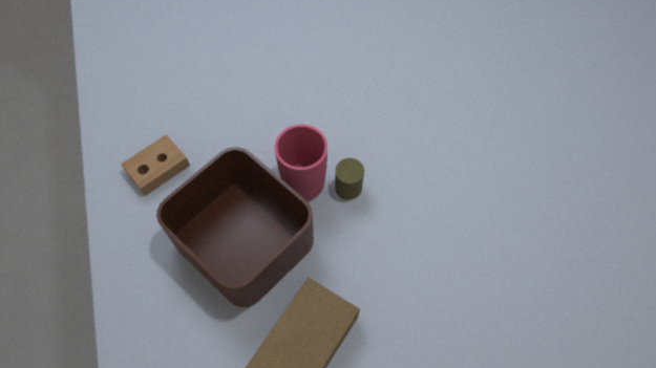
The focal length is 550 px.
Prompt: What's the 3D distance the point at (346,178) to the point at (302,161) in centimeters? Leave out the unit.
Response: 7.3

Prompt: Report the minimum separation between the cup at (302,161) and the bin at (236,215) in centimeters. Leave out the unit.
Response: 1.0

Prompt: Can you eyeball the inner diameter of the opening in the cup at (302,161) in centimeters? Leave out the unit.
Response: 5.2

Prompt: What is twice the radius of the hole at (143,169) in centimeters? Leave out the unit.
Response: 1.4

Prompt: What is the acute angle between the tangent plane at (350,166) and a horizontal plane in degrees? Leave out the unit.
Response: 0

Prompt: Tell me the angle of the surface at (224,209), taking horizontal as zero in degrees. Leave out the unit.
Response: 0

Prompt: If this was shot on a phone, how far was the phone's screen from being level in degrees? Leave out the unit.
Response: 28

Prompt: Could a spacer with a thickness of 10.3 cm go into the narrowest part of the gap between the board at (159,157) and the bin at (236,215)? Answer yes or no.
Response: no

